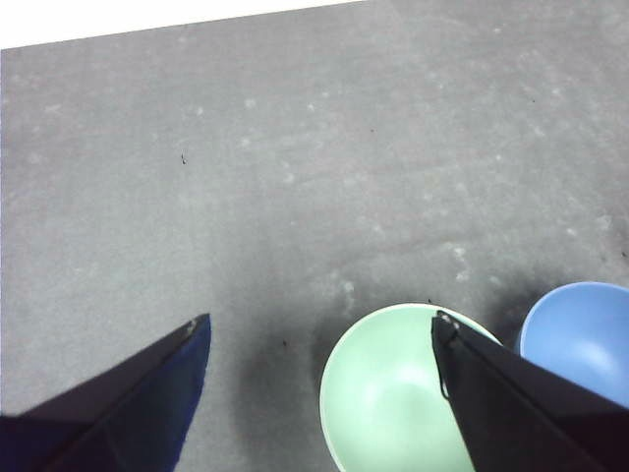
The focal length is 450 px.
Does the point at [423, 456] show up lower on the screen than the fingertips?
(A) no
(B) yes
(B) yes
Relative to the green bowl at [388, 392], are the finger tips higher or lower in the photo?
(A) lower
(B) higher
(B) higher
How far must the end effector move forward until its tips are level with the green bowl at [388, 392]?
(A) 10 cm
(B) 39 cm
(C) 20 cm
(C) 20 cm
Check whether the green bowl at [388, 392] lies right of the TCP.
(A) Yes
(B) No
(A) Yes
